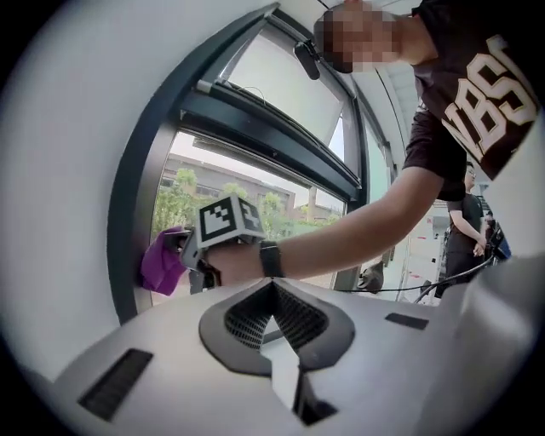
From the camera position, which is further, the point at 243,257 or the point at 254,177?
the point at 254,177

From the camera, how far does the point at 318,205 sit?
583 mm

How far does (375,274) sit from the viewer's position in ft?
2.81

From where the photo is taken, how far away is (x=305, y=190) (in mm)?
525

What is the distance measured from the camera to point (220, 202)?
0.538ft

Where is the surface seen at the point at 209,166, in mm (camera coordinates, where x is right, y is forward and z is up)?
(-172, 320, 137)

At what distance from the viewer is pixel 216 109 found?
0.22 meters

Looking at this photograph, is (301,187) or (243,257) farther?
(301,187)

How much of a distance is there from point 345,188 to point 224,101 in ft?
1.84

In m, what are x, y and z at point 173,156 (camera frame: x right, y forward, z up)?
(-0.246, 0.259, 0.151)

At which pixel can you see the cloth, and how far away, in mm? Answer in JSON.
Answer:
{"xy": [162, 262], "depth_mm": 189}

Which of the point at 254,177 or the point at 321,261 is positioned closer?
the point at 321,261

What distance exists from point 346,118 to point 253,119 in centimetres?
82.3

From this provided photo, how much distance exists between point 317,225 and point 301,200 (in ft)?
0.53

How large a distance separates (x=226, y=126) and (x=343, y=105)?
39.49 inches

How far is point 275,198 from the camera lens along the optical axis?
0.46 meters

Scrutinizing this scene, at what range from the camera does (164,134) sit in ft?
0.64

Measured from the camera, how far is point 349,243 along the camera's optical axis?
0.482 feet
